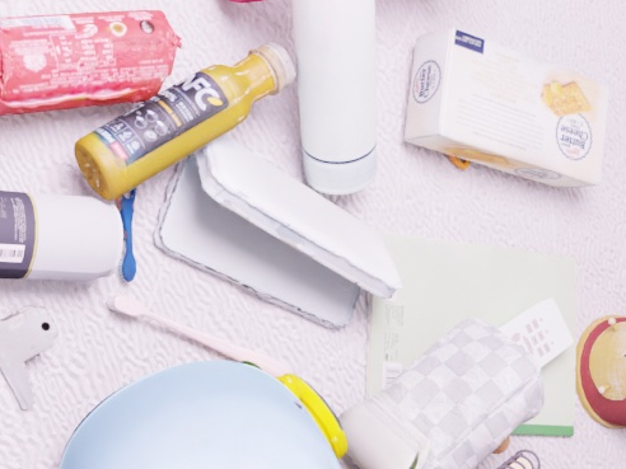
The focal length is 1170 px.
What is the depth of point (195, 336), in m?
0.952
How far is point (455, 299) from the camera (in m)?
1.104
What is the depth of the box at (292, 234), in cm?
99.2
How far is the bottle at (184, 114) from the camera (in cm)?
91.1
